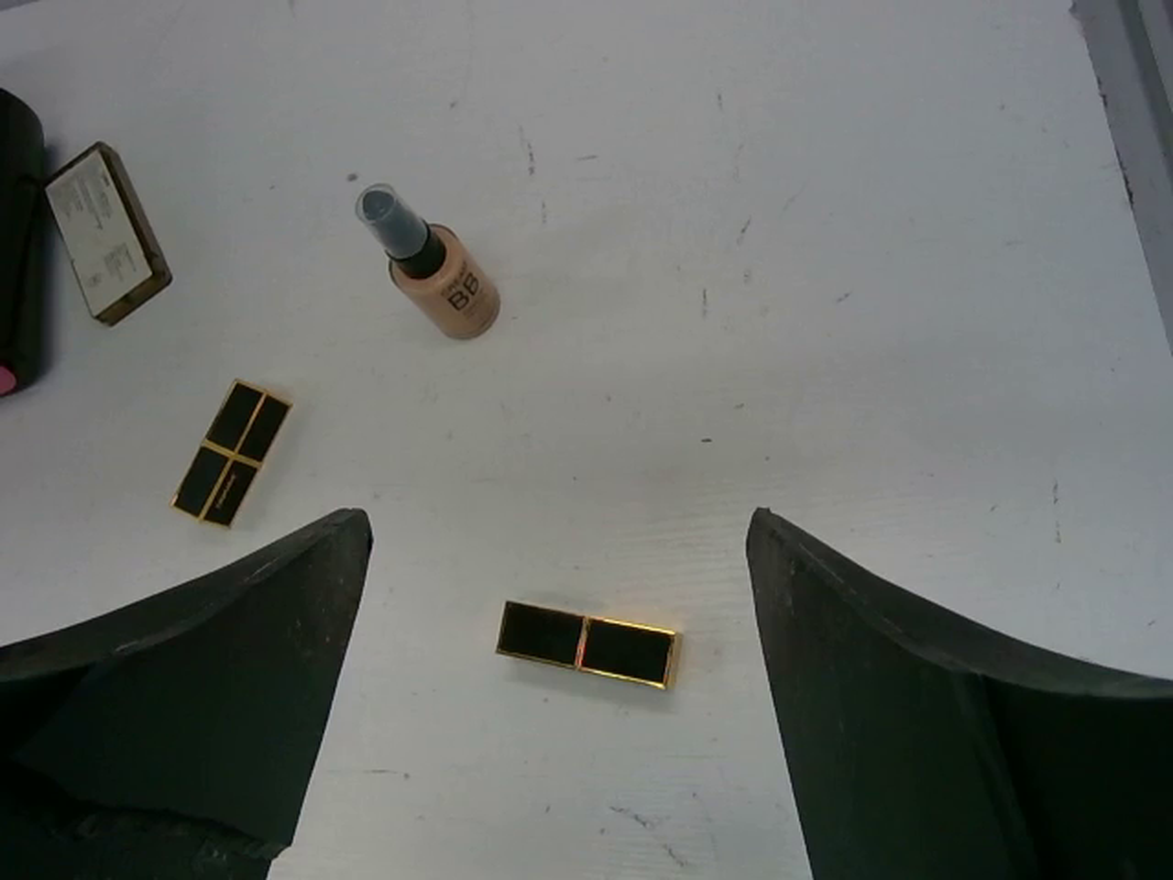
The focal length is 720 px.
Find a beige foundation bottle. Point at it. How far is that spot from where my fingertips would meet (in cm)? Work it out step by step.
Where the fingertips would meet: pixel (556, 531), depth ≈ 14.9 cm
Beige foundation bottle: pixel (437, 274), depth ≈ 32.4 cm
Forward = object depth − fingertip depth = 32.4 − 14.9 = 17.5 cm
Right of the fingertips ≈ -6.1 cm
Down from the fingertips ≈ -9.6 cm
Distance = √(forward² + right² + down²) = √(17.5² + (-6.1)² + (-9.6)²) = 20.9 cm
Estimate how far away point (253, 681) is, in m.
0.101
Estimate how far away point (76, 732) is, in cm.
6.6
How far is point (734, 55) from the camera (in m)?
0.381
